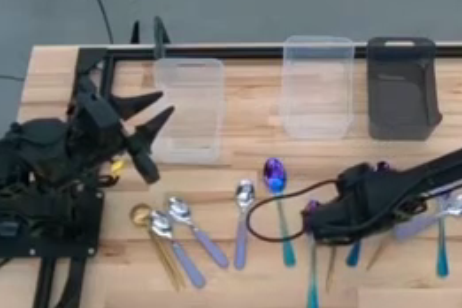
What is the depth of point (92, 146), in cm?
78.6
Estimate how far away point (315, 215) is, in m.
0.83
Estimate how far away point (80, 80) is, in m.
0.82
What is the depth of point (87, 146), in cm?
78.8
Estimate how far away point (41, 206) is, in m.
0.90
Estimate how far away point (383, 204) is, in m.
0.77
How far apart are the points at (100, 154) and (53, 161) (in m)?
0.08
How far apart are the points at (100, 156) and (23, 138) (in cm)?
11.5
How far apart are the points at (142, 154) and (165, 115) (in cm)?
7.9
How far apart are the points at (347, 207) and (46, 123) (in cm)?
42.2
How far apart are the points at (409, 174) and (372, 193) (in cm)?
5.8
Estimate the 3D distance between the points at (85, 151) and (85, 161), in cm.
1.6
